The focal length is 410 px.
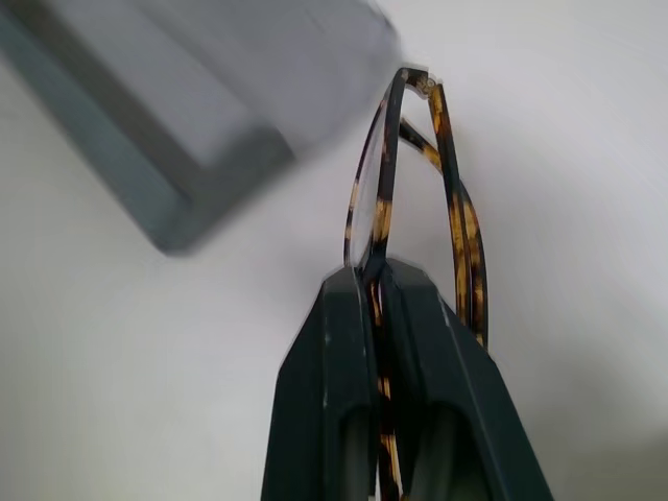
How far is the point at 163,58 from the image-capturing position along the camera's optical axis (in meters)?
0.197

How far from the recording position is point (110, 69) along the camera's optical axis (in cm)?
19.6

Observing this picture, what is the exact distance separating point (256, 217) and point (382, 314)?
10.1 centimetres

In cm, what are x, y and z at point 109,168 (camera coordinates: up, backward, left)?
(3.2, -15.7, 8.5)

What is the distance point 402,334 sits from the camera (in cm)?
6.6

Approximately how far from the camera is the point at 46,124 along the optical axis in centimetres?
18.5

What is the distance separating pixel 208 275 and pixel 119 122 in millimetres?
87

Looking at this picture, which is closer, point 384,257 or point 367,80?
point 384,257

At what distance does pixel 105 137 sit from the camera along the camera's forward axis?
162 millimetres

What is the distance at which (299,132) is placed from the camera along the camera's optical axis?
0.178 metres

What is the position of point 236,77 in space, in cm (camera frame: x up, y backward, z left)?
(8.0, -19.1, 4.4)

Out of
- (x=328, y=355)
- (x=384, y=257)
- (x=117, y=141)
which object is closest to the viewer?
(x=328, y=355)

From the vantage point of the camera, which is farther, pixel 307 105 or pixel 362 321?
pixel 307 105

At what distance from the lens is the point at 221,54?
0.644 feet

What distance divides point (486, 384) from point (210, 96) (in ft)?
0.570

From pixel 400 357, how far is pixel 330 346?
0.036ft

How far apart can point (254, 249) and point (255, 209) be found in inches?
0.69

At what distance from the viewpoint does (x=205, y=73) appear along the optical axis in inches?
7.57

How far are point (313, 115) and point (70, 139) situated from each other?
0.351 feet

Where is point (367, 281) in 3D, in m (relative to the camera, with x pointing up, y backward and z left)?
(-0.006, -0.084, -0.007)

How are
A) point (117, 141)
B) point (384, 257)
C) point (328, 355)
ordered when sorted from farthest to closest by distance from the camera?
point (117, 141)
point (384, 257)
point (328, 355)

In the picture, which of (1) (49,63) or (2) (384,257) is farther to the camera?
(1) (49,63)

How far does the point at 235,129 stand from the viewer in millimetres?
180
